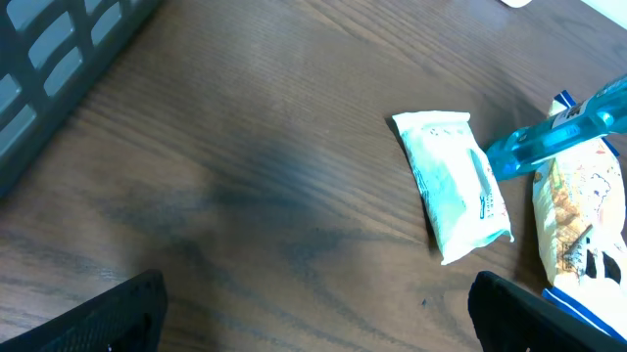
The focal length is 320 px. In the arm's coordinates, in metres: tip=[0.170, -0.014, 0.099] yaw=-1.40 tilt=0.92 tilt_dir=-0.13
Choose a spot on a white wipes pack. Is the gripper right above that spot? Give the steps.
White wipes pack: pixel (458, 187)
Going straight down, the gripper lands at: (246, 299)
Offset right in the image ≈ 0.141 m
Offset up in the image ≈ 0.079 m
Image right, in the arm's axes = (cos(yaw), sin(yaw)) = (cos(-1.40), sin(-1.40)) = (0.170, -0.985)
Image up, in the arm's axes = (-sin(yaw), cos(yaw)) = (0.985, 0.170)
Move = offset right × image right + offset up × image up = 0.141 × (0.170, -0.985) + 0.079 × (0.985, 0.170) = (0.102, -0.125) m
Target = tip + move = (0.170, -0.014) + (0.102, -0.125) = (0.272, -0.139) m
Distance to move = √(0.102² + (-0.125)²) = 0.161 m
Lined up (within 0.02 m)? 0.161 ≥ 0.02, so no
